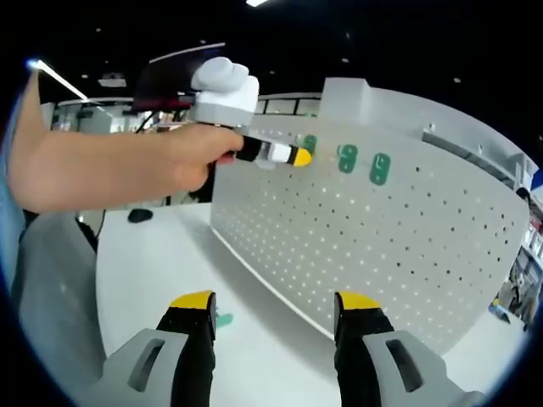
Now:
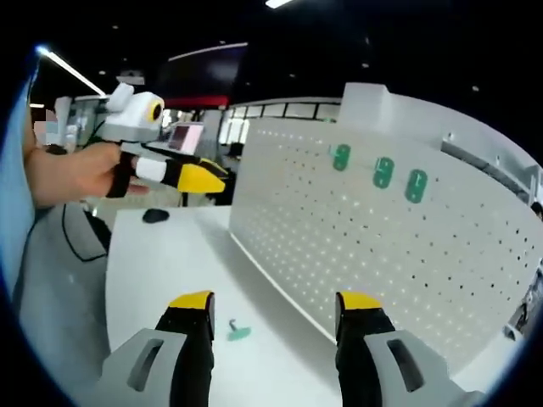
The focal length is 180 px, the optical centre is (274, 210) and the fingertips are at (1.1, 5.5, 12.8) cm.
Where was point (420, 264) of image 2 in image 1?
[404, 252]
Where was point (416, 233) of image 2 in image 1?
[398, 221]
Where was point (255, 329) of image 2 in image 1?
[237, 316]
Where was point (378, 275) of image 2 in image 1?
[363, 264]
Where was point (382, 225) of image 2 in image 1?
[364, 215]
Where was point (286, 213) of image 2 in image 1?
[268, 207]
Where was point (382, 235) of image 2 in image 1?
[364, 224]
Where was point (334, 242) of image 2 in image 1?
[317, 234]
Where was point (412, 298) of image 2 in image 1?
[398, 285]
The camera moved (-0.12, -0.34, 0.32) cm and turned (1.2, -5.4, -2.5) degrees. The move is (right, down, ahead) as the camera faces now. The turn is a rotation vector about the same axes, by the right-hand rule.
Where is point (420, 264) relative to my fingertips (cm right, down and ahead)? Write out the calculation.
In image 1: (404, 252)
Lens distortion: too large to triangulate
Depth ~ 17.2 cm
Right of the camera ~ 19.3 cm
Down from the camera ~ 7.2 cm
Offset = (right, down, depth) - fingertips = (19.3, 7.2, 17.2) - (1.1, 5.5, 12.8) = (18.2, 1.7, 4.4) cm
If I closed now, would that point be between the fingertips? no
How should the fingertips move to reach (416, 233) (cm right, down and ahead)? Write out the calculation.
In image 1: (398, 221)
Lens distortion: too large to triangulate
Depth ~ 18.0 cm
Right of the camera ~ 18.5 cm
Down from the camera ~ 3.0 cm
Offset = (right, down, depth) - fingertips = (18.5, 3.0, 18.0) - (1.1, 5.5, 12.8) = (17.4, -2.5, 5.2) cm
If I closed now, would that point be between the fingertips? no
